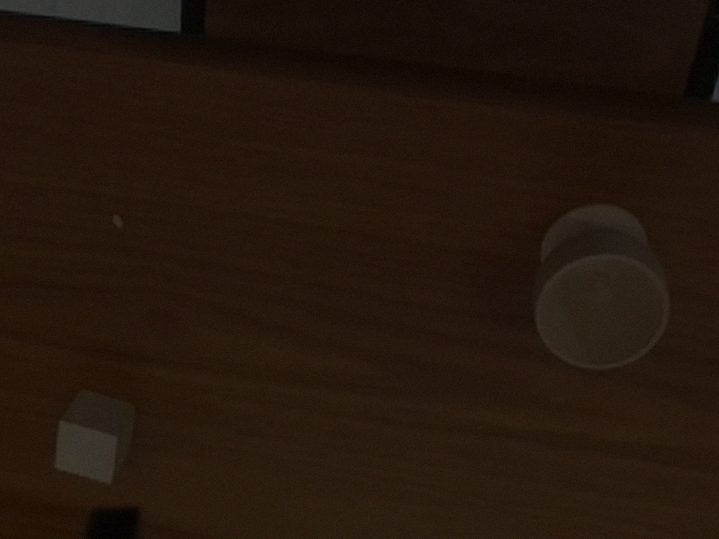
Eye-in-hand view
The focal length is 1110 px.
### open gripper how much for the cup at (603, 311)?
Roughly 5cm.

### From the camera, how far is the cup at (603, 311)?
Roughly 40cm.

